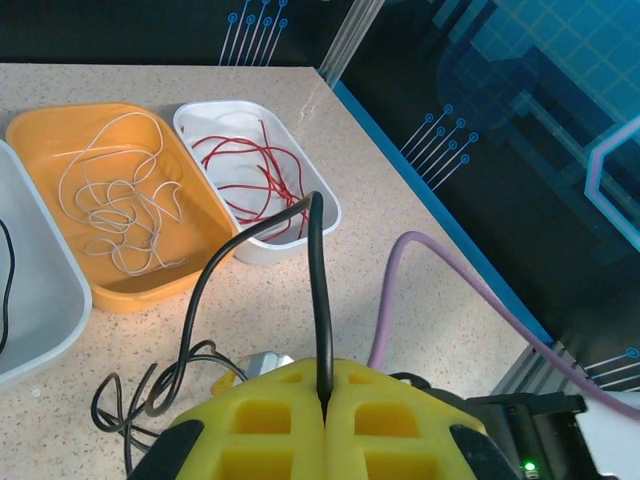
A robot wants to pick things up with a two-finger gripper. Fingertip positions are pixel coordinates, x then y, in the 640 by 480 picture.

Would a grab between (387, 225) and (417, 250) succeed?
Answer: No

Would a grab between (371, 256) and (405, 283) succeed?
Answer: Yes

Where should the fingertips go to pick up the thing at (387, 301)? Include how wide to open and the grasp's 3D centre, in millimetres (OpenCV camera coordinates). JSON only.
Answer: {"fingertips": [[371, 267], [404, 281]], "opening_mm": 51, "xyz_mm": [87, 45, 499]}

